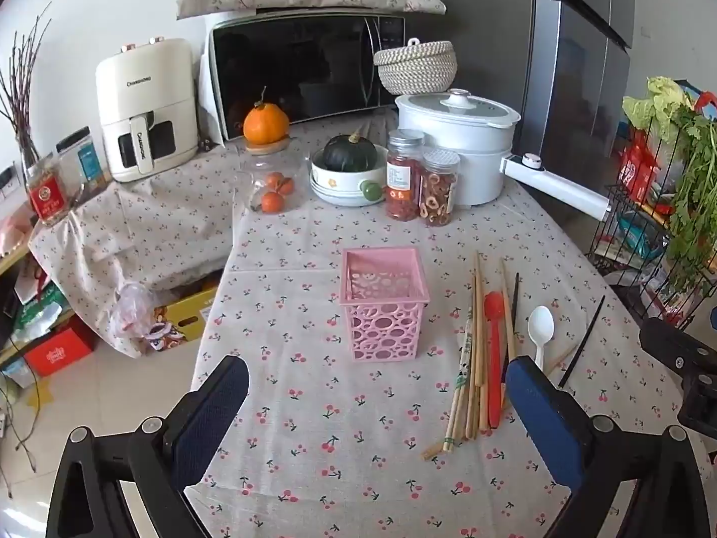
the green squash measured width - 10.0 cm
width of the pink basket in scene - 7.2 cm
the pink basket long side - 12.0 cm
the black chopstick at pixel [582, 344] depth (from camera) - 32.4 cm
